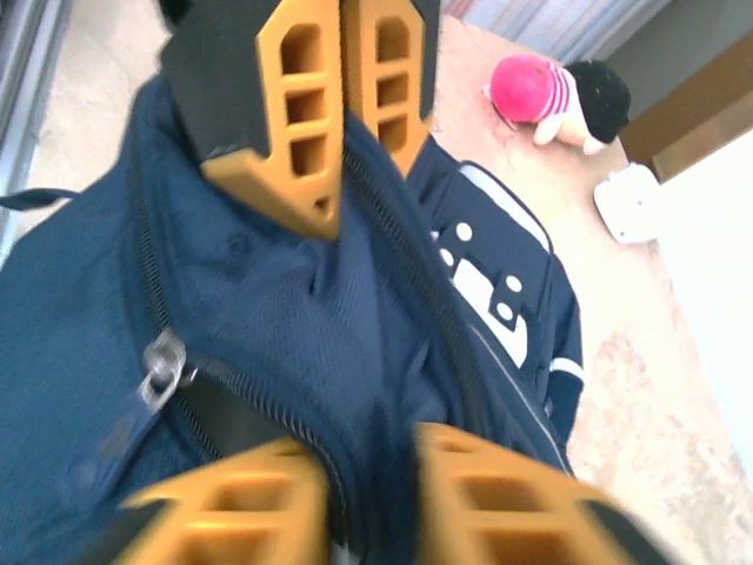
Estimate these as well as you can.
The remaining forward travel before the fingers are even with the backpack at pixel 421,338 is 1.6cm.
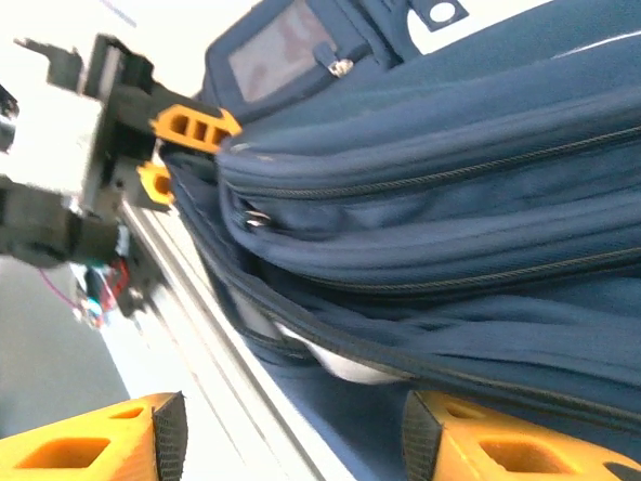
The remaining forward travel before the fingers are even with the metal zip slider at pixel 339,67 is 26.8cm.
